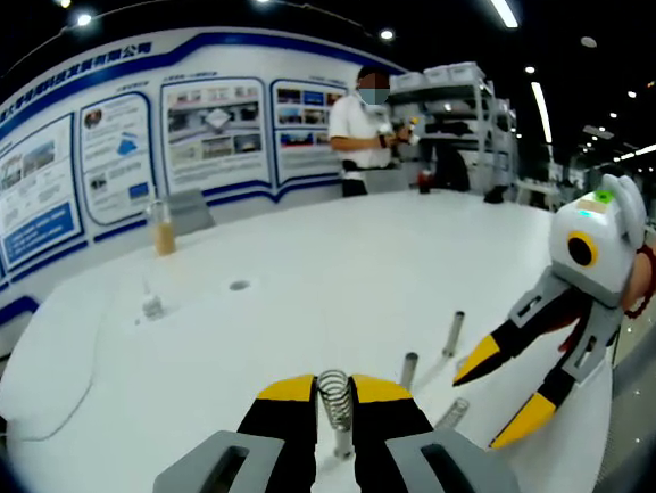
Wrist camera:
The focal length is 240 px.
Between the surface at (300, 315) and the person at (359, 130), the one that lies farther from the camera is the person at (359, 130).
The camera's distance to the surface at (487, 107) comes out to 2.166 m.
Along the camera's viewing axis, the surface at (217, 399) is 0.194 m out.
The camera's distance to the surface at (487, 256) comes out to 0.480 m.
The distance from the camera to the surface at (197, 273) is 0.489 m.
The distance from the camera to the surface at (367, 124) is 1.435 m.
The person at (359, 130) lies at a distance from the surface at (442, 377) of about 1.536 m.
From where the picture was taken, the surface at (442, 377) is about 0.205 m away.
